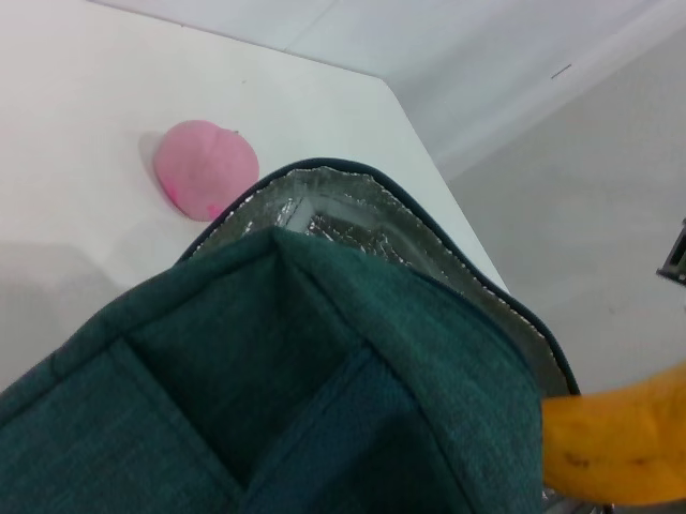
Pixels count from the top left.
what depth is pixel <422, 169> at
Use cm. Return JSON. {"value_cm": 79.5}
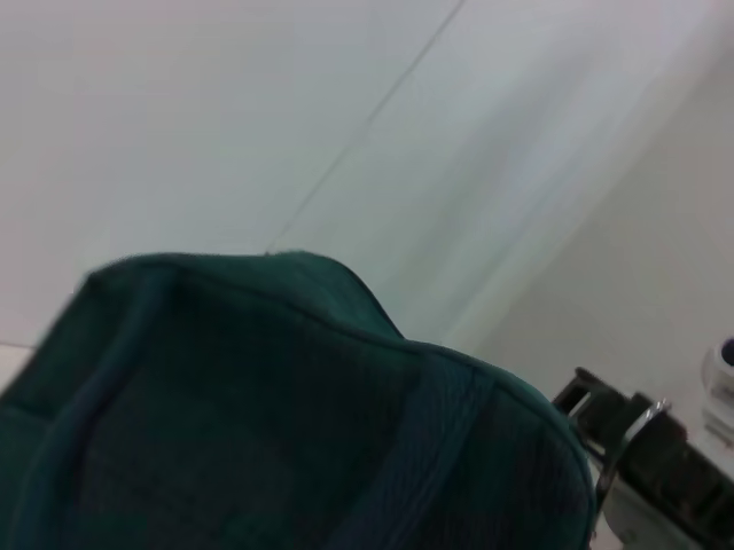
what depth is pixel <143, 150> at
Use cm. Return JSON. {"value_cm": 46.8}
